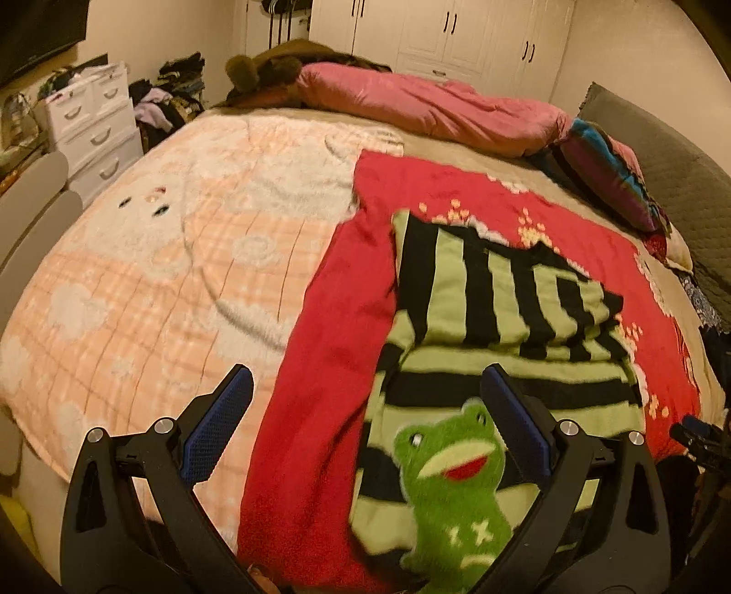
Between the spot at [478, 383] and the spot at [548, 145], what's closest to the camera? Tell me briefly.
The spot at [478, 383] sits closer.

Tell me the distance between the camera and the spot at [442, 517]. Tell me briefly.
Approximately 15.6 centimeters.

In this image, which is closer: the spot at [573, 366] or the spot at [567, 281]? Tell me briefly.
The spot at [573, 366] is the nearer one.

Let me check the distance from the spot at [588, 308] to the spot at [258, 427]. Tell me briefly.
About 44.0 centimeters, straight-line.

